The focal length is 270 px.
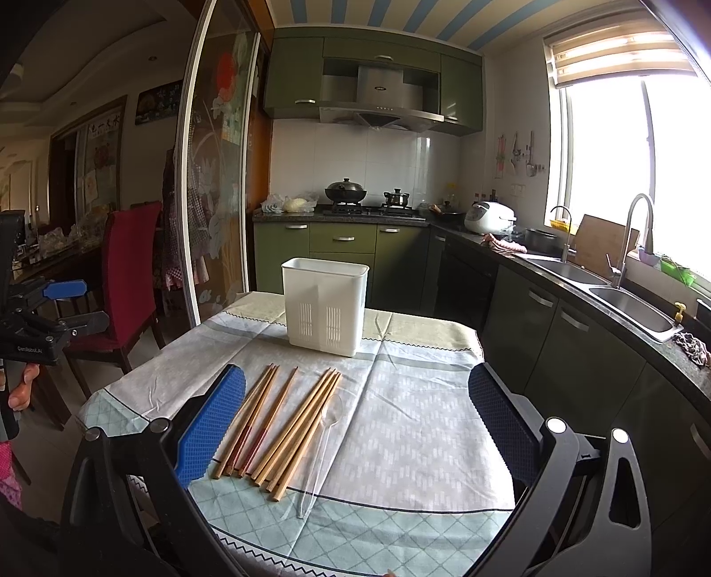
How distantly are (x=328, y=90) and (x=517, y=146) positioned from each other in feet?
5.324

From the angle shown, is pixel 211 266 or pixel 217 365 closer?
pixel 217 365

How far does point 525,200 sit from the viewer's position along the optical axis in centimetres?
151.6

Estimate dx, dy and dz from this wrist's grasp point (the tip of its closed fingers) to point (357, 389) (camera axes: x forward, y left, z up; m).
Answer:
(0.278, -0.006, -0.113)

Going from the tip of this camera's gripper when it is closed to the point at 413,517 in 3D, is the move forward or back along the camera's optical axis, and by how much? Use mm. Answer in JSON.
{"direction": "forward", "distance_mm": 80}

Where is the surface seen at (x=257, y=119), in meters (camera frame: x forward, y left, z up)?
(1.687, 0.728, 1.325)

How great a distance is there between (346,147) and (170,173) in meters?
1.546

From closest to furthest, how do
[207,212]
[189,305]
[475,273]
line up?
[189,305]
[207,212]
[475,273]

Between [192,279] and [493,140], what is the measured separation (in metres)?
2.272

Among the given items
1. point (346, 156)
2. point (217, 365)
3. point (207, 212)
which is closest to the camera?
point (217, 365)

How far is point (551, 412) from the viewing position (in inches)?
27.24

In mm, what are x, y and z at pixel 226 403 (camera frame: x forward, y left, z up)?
(93, 50, -43)

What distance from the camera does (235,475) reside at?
0.792 ft

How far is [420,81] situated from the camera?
1.832m

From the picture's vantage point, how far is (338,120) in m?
1.963

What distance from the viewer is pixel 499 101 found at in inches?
61.51

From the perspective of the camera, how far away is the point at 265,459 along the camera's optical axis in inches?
10.55

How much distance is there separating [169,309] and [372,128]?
234.9 centimetres

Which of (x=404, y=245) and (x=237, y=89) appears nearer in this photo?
(x=237, y=89)

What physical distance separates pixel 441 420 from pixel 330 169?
2.255 meters

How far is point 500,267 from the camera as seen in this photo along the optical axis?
1.081 metres

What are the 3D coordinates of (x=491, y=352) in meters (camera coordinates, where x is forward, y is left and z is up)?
(1.144, -0.645, -0.278)

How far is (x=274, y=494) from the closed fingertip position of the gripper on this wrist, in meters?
0.224

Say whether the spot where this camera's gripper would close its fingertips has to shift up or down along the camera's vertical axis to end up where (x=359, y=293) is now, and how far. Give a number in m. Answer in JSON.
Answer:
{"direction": "up", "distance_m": 0.036}

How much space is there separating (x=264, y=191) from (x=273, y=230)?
0.545 meters

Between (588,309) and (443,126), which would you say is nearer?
(588,309)

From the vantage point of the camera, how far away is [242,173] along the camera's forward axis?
4.899 feet
